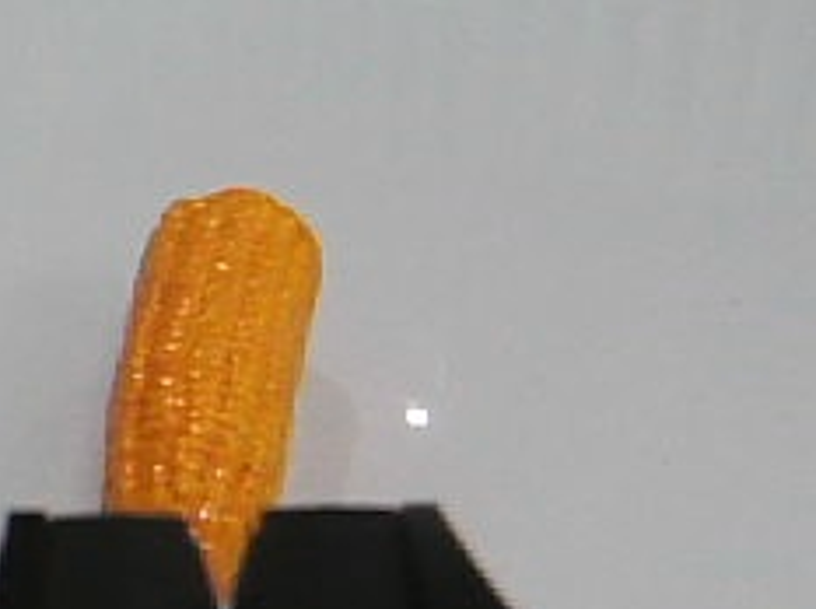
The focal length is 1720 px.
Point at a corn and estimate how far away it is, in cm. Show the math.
Position in the image: (211, 351)
Endpoints: (116, 371), (294, 407)
Apparent size = √((294 - 116)² + (407 - 371)²) = 182 px
Physical size ≈ 4.1 cm
Distance = focal length · physical size / apparent size = 1720 · 4.1 / 182 = 38.7 cm
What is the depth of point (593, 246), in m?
0.511
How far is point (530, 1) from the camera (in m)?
0.676
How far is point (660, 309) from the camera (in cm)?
48.2
